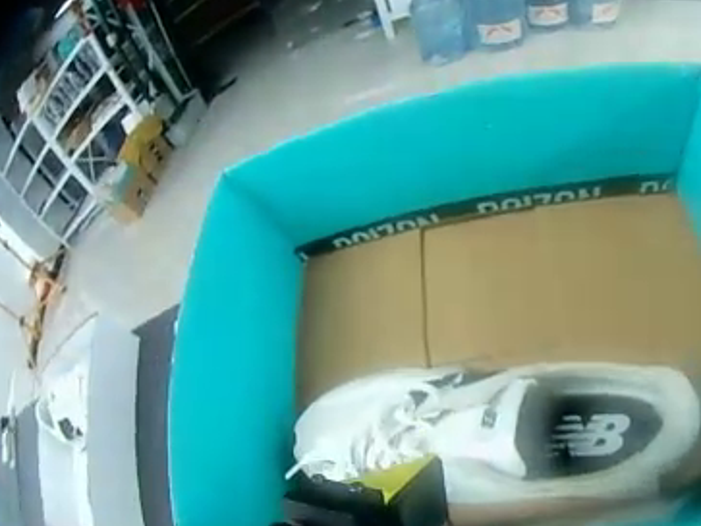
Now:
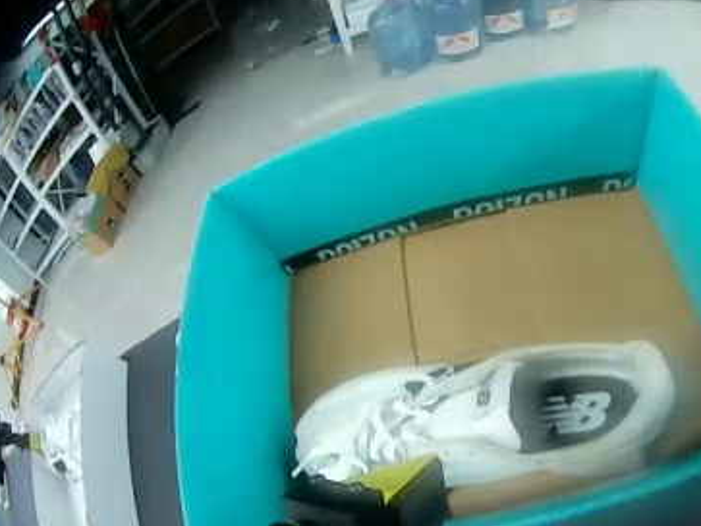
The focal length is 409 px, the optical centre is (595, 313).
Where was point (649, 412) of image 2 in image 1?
[672, 440]
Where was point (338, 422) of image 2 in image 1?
[338, 424]
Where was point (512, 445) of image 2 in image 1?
[516, 472]
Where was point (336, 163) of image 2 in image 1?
[353, 148]
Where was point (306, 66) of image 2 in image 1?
[346, 49]
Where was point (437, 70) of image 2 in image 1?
[478, 59]
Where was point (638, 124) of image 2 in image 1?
[680, 123]
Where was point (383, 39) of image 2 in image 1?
[424, 25]
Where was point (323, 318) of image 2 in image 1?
[335, 308]
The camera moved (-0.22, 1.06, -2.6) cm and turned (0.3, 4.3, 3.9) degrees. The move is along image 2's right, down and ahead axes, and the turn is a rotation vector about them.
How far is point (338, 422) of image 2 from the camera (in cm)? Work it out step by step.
Match in image 1: (338, 424)
Lens distortion: too large to triangulate
Depth ≈ 23.4 cm
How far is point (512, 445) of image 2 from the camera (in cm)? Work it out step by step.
Match in image 1: (516, 472)
Lens distortion: too large to triangulate
Depth ≈ 20.8 cm
